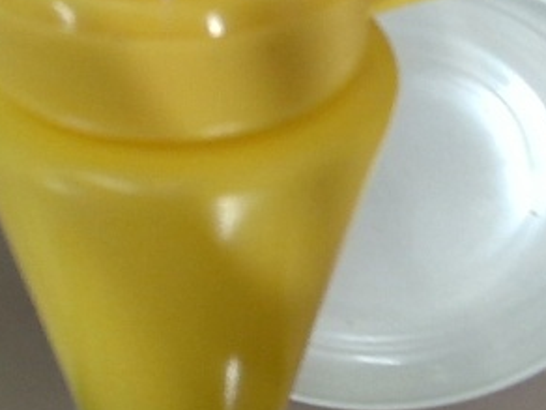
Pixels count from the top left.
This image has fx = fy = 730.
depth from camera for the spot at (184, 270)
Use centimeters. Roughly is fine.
I'd estimate 11 cm.

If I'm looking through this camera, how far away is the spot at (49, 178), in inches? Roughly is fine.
Its depth is about 4 in.

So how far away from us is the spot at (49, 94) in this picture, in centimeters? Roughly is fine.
Roughly 10 cm from the viewpoint.

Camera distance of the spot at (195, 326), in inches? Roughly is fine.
I'd estimate 4 in.

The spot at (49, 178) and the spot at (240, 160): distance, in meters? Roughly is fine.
0.03 m or so.

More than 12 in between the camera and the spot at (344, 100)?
No.

